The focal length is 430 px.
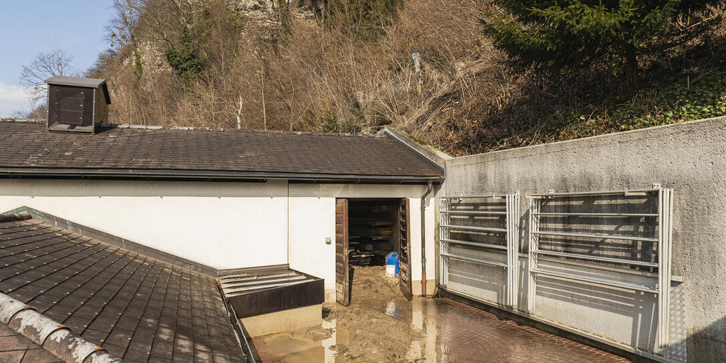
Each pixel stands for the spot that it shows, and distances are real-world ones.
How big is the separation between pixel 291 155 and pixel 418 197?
3287 millimetres

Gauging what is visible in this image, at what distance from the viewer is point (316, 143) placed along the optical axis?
36.5ft

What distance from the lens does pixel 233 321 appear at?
5445mm

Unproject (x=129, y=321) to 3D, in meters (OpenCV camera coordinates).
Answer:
(-1.85, 1.11, 3.38)

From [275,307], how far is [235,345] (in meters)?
3.19

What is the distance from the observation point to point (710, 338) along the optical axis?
16.6 feet

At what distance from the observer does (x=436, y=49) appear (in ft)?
60.4

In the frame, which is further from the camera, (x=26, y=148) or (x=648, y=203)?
(x=26, y=148)

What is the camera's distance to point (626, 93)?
9.23 m

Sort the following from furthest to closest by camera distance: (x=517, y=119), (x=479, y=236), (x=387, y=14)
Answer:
1. (x=387, y=14)
2. (x=517, y=119)
3. (x=479, y=236)

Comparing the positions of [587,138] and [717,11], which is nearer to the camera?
[587,138]

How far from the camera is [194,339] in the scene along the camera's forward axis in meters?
3.63

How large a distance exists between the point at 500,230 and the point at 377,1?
17583mm

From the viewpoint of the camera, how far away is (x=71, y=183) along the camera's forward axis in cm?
775

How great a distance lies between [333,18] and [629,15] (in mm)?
17928

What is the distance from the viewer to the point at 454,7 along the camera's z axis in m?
17.5

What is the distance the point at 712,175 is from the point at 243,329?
664cm

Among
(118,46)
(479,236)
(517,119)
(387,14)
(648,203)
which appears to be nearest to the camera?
(648,203)

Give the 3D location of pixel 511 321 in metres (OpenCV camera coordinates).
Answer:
(2.86, 2.69, 8.22)

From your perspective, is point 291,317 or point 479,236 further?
point 479,236

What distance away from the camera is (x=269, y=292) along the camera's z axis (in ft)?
23.3

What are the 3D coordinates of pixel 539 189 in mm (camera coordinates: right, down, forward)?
(3155, 143, 7625)

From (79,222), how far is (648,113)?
10859 mm
